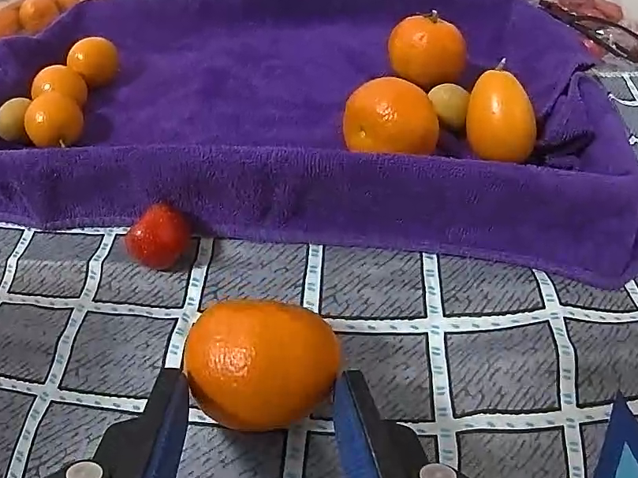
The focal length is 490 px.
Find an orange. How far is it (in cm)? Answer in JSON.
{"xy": [262, 362], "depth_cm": 11.4}
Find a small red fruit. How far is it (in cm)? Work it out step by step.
Position in the image: (157, 238)
Opposite edges: (139, 262), (179, 213)
Size in the image = √((179 - 139)² + (262 - 213)²) = 63 px
Real size ≈ 2.3 cm
Distance from the camera = focal length · real size / size in the image = 490 · 2.3 / 63 = 17.9 cm
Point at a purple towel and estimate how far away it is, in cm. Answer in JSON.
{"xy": [218, 116], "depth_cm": 23.9}
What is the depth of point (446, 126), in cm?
20.2
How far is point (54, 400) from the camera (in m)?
0.147
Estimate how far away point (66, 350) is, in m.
0.161
